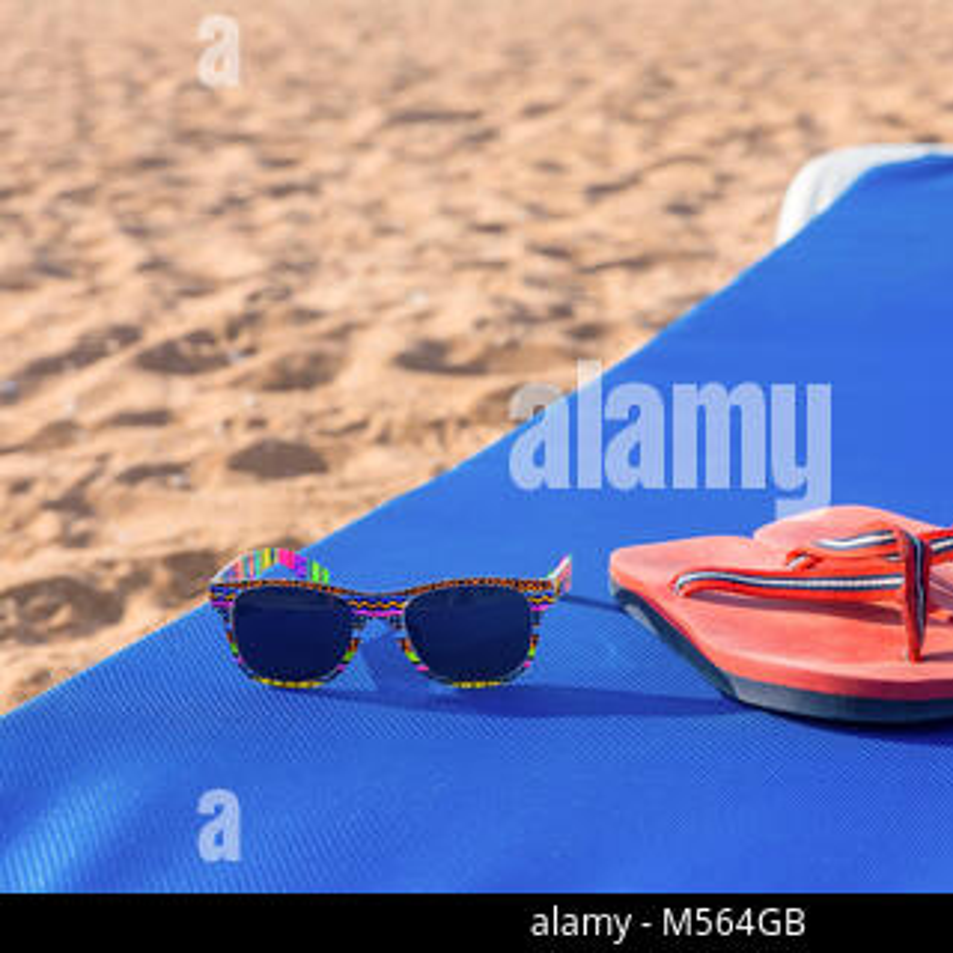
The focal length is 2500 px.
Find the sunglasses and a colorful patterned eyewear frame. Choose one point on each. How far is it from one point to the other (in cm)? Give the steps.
Sunglasses: at (338, 620), depth ≈ 95.4 cm
Colorful patterned eyewear frame: at (370, 606), depth ≈ 95.6 cm
Offset across the image ≈ 1.3 cm
Depth offset = 95.6 − 95.4 = 0.2 cm
Total distance = √(offset across the image² + depth offset²) = √(1.3² + 0.2²) = 1.3 cm
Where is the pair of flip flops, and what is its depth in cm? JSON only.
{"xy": [903, 609], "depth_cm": 93.5}
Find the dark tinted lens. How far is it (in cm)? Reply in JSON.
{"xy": [472, 632], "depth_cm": 94.5}
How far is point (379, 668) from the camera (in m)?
0.975
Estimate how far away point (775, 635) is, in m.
0.949
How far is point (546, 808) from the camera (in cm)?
87.4
